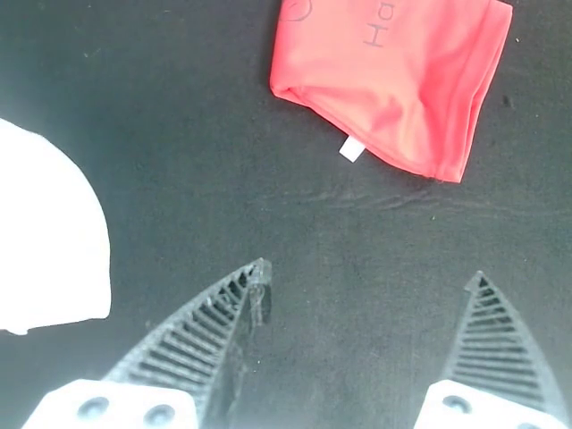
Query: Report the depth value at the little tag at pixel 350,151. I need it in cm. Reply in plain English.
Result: The little tag at pixel 350,151 is at a depth of 32.9cm.
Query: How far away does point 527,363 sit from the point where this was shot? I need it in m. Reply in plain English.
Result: Measured from the camera, point 527,363 is 0.084m away.
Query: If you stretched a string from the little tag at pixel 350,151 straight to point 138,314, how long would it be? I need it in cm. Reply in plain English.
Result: From the little tag at pixel 350,151 to point 138,314 it is 20.6cm.
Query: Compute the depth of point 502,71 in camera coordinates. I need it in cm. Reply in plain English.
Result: Point 502,71 is at a depth of 35.1cm.
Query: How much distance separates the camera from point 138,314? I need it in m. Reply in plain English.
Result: From the viewpoint of this photo, point 138,314 is 0.298m away.
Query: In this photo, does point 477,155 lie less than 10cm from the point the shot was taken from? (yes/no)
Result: no
